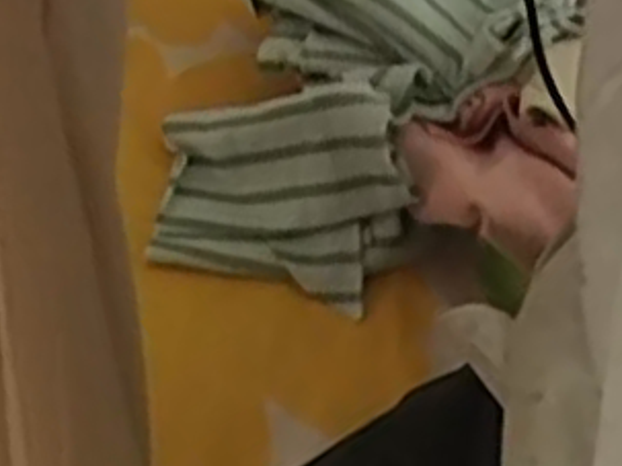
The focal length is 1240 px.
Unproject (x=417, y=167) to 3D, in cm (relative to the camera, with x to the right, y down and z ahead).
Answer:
(5.9, -3.6, 67.9)

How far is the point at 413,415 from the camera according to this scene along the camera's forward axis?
535 mm

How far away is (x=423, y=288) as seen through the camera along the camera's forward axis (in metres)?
0.701

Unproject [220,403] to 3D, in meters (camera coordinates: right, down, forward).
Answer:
(-0.047, 0.090, 0.659)

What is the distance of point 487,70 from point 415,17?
60 millimetres

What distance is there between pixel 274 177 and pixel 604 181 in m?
0.383

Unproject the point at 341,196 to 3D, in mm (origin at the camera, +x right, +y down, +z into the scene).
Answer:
(18, -21, 698)

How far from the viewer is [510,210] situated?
0.650 metres

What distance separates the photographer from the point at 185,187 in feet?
2.411

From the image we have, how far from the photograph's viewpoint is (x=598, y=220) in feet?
1.137

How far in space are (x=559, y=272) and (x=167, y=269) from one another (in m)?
0.297

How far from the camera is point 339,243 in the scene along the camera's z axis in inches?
27.85

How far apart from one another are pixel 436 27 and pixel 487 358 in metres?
0.333

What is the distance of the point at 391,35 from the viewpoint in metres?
0.728

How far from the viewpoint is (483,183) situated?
25.68 inches

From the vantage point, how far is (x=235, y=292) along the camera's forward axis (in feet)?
2.252
